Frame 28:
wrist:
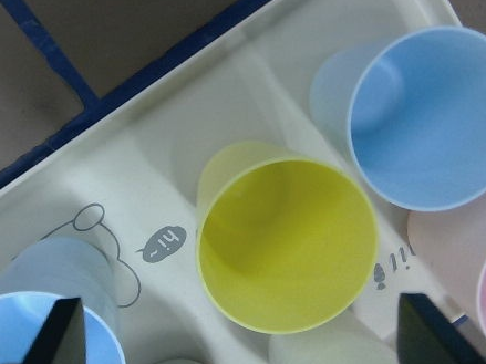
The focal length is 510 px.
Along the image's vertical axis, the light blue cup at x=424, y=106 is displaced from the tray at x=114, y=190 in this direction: up.
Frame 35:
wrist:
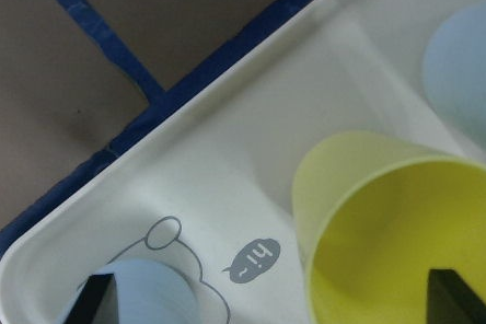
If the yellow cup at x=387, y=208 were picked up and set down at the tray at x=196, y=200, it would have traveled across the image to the left.
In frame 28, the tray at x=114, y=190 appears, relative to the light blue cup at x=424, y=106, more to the left.
